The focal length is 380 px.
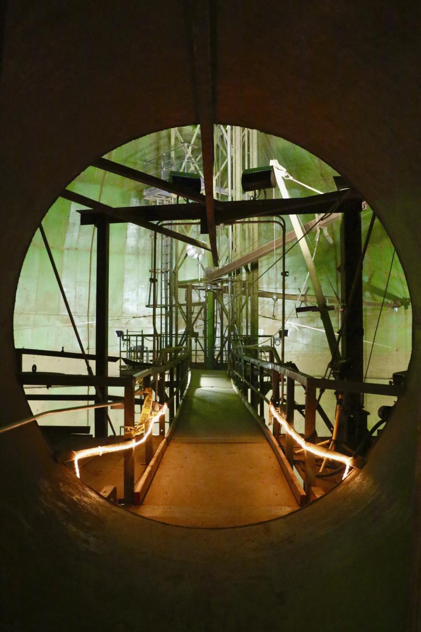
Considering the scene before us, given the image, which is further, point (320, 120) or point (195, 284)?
point (195, 284)

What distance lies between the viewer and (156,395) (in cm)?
413

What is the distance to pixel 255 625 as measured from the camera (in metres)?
1.49

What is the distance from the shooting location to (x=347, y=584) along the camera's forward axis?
1.50 metres

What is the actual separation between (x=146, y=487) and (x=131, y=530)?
1.00 meters

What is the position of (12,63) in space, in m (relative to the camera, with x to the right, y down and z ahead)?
(-0.82, -1.04, 1.55)

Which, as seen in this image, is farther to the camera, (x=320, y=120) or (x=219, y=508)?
(x=219, y=508)

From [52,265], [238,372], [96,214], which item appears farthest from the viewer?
[238,372]

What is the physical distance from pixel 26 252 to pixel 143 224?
7.51ft

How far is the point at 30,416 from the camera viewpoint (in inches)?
80.4

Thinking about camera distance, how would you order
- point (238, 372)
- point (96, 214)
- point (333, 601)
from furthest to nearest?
point (238, 372) > point (96, 214) > point (333, 601)

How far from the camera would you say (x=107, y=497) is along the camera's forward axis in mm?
2674

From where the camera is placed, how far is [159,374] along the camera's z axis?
185 inches

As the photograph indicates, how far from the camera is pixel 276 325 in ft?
50.9

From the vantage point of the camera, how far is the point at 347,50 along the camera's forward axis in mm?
1879

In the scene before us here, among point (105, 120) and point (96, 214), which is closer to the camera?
point (105, 120)

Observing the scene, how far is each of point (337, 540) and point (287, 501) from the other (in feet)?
4.15

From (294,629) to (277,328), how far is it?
46.2 ft

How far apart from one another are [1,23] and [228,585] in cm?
249

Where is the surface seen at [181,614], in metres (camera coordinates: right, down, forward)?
(-0.12, 1.24, 1.56)

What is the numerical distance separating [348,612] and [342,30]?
2.52 meters

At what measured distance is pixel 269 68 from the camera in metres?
2.26

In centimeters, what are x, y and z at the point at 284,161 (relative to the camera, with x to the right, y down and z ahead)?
(295, -613, 1488)
